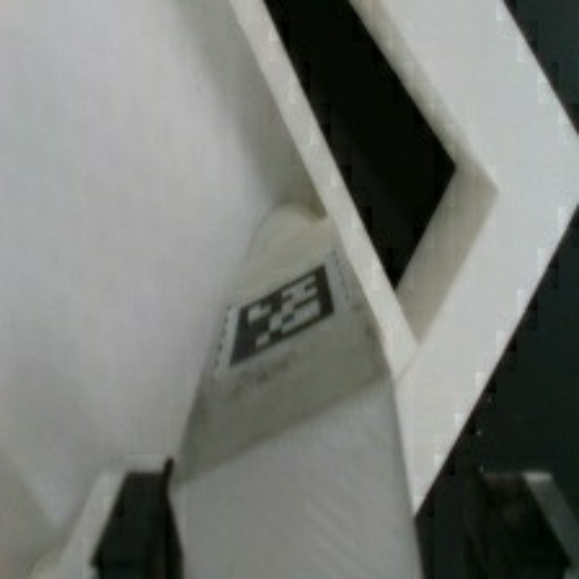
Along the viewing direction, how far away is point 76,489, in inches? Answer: 6.0
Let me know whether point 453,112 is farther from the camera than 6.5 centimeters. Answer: yes
